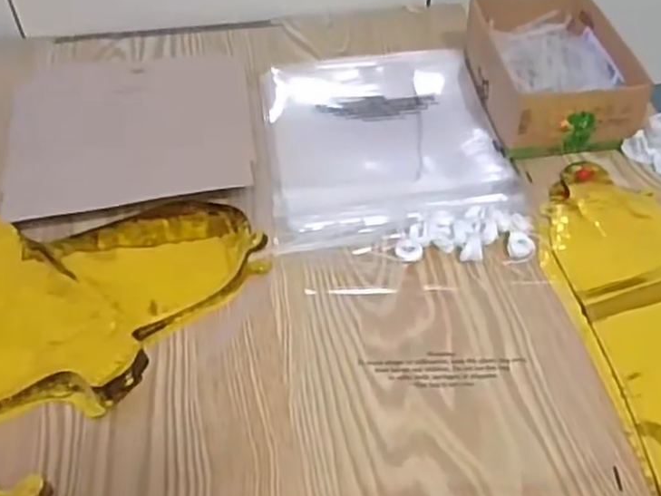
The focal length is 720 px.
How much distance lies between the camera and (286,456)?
45.4 cm

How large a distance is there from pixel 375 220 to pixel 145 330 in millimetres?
196

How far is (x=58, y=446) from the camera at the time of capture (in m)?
0.468

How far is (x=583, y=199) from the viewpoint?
0.586 meters

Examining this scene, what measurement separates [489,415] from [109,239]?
1.079 ft

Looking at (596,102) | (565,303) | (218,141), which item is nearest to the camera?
(565,303)

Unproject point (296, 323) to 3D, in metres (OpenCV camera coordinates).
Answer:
(-0.023, 0.053, 0.524)

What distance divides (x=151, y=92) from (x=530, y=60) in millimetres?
375

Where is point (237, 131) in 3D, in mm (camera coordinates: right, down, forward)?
(-85, -109, 666)

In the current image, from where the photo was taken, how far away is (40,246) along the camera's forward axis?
58.3 cm

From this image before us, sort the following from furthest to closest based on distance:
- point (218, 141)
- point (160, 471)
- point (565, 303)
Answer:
point (218, 141) → point (565, 303) → point (160, 471)

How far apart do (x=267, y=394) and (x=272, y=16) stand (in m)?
0.503

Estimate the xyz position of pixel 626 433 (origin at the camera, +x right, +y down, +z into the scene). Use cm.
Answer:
(18.8, 11.7, 45.1)

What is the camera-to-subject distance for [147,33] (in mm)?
827

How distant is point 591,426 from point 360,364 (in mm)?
155

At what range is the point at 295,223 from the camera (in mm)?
589

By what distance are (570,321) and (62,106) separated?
48.7cm

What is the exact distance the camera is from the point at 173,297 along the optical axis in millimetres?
536

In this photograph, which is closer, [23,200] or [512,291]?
[512,291]

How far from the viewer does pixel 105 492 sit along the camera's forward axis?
446mm

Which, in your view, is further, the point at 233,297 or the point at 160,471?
the point at 233,297

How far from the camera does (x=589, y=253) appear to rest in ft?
1.811
